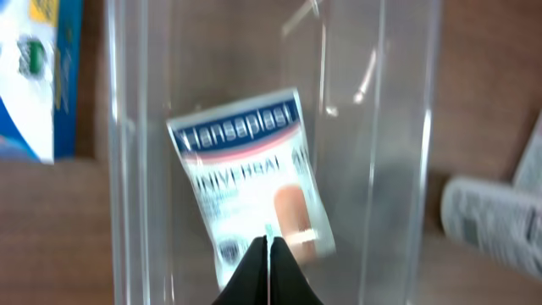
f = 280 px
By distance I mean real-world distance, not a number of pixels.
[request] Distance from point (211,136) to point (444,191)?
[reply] roughly 0.225 m
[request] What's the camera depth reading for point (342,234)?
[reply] That's 0.236 m.
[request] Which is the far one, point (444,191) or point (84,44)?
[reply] Point (444,191) is further away.
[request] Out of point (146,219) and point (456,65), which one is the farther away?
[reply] That would be point (456,65).
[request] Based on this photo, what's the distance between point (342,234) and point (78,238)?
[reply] ~0.199 m
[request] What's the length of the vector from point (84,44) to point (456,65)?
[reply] My estimate is 0.298 m.
